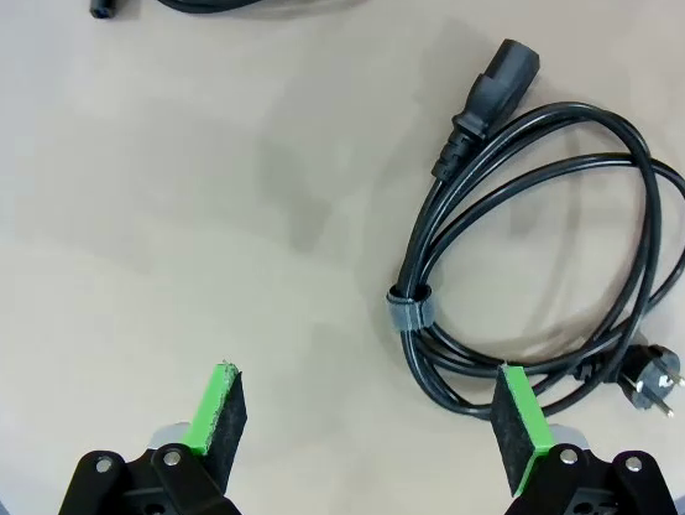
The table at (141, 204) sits 18 centimetres from the camera.
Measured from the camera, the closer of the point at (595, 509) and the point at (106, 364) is the point at (595, 509).
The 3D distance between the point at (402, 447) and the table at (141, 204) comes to 18 centimetres.
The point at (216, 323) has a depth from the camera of 20 centimetres.
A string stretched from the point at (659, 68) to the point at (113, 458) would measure 27 centimetres.
